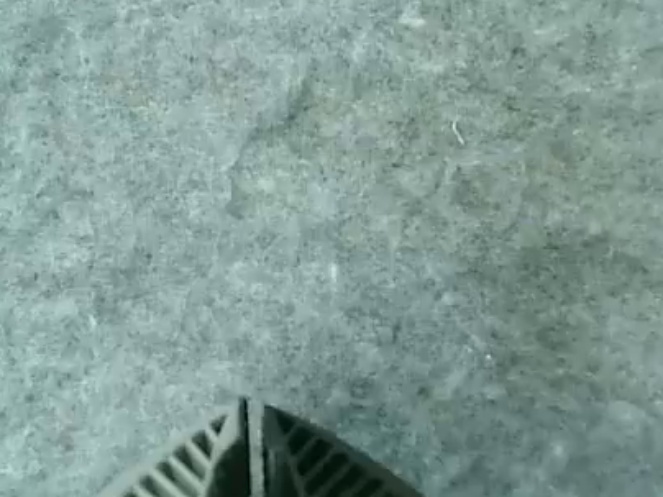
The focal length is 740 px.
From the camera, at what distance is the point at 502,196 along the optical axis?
0.184 metres

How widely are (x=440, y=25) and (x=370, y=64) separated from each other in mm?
20

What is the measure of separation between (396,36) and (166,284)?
84 millimetres

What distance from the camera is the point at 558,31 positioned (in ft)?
0.617

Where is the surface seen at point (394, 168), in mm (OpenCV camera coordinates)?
(16, -20, 188)

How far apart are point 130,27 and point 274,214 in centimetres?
6.2

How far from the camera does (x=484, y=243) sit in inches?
7.14

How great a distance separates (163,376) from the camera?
17.4 centimetres

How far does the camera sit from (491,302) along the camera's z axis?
6.98 inches

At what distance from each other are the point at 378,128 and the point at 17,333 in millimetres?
102

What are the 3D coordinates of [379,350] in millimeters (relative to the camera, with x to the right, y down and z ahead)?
(12, 24, 176)

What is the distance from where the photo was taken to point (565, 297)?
0.176 metres

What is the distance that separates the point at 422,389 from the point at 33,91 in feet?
0.406

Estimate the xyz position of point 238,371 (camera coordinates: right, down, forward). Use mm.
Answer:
(-22, 29, 175)

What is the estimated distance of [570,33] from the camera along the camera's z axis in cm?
18.8

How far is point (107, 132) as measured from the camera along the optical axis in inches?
7.53

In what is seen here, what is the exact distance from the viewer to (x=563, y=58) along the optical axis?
0.187 m
